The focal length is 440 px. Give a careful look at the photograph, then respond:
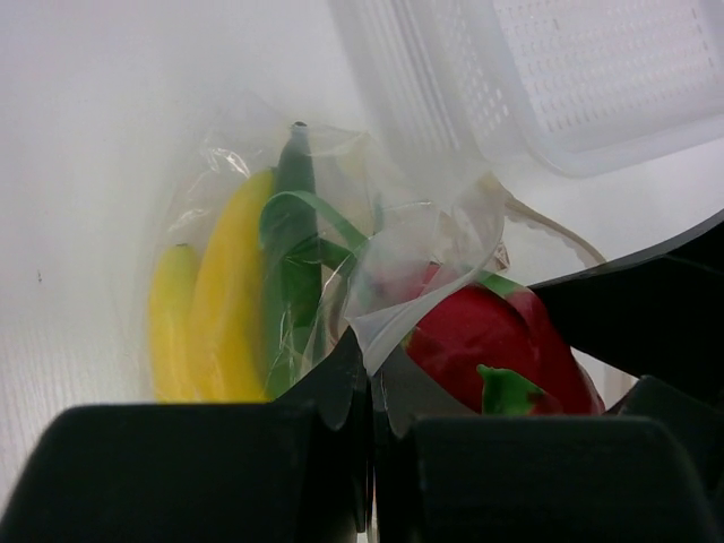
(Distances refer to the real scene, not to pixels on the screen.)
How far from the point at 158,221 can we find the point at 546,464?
11.39 inches

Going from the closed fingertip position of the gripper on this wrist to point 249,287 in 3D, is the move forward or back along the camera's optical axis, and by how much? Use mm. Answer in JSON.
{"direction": "forward", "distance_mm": 73}

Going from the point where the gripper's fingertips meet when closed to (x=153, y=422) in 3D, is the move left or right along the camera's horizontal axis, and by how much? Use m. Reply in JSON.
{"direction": "left", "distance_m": 0.017}

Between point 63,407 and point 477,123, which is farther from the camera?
point 477,123

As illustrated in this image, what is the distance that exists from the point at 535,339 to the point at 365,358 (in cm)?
7.7

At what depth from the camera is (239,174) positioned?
29.0cm

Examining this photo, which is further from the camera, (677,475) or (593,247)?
(593,247)

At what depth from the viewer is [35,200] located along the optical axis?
262mm

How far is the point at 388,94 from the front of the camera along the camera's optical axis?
1.060 ft

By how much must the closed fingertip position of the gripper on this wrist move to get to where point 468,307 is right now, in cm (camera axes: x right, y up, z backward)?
(3.5, 0.7, -0.8)

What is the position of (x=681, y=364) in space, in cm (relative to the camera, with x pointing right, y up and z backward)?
(11.1, -3.3, -15.5)

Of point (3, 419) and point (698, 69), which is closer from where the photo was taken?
point (3, 419)

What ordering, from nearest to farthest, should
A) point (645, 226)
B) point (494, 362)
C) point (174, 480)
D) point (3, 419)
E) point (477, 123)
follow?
1. point (174, 480)
2. point (494, 362)
3. point (3, 419)
4. point (477, 123)
5. point (645, 226)

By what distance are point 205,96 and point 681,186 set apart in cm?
39.6

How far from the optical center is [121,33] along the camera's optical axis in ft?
0.925

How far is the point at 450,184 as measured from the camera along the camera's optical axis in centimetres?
32.9

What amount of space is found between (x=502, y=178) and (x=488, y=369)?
0.234m

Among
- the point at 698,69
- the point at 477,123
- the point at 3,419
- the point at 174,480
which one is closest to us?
the point at 174,480

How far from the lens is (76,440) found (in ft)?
0.108

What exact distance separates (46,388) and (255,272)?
0.493ft

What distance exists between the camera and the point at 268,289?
0.218 meters

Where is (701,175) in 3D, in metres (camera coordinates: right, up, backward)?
(0.298, 0.086, -0.389)

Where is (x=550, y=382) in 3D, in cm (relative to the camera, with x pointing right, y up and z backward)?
(6.2, -3.8, -15.0)

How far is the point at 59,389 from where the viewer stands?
0.257 metres

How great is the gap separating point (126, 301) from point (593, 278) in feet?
0.839

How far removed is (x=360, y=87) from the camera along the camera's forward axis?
1.044 ft

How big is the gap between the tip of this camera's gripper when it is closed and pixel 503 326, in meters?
0.047
